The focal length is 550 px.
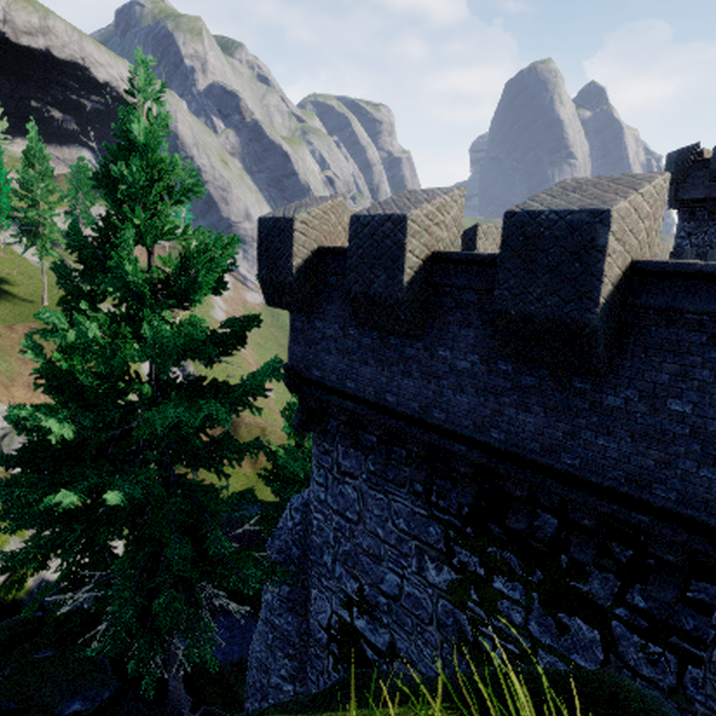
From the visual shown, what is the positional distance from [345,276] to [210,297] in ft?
223

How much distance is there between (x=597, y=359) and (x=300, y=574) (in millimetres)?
9771

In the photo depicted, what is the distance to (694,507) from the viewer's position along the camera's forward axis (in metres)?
5.73

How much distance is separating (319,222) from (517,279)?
5053mm

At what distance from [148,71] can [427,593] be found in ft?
33.8

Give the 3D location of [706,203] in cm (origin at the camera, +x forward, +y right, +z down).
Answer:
(3120, 1952, -861)

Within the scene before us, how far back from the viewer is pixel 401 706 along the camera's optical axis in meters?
3.53

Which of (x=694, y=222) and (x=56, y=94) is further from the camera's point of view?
(x=56, y=94)

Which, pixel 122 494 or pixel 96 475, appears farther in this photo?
pixel 96 475

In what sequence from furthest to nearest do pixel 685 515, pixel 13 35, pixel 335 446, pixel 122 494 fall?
pixel 13 35 > pixel 335 446 > pixel 122 494 > pixel 685 515

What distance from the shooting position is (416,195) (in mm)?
8928

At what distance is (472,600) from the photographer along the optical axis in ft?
29.1

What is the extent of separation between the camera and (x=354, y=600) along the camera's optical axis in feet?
37.4

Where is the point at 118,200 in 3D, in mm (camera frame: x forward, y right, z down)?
(10027, -4279, -2807)

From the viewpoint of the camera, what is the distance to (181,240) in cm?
1058

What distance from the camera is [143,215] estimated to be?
9.83 metres

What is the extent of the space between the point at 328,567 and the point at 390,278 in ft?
23.0

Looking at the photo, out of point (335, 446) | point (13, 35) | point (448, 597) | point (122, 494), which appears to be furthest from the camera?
point (13, 35)

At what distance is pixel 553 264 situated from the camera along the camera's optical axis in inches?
245

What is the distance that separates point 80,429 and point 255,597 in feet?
79.6

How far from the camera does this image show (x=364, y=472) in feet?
35.4

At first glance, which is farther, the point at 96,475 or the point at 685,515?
the point at 96,475

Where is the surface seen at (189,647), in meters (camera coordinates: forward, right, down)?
(10.01, -3.07, 5.29)
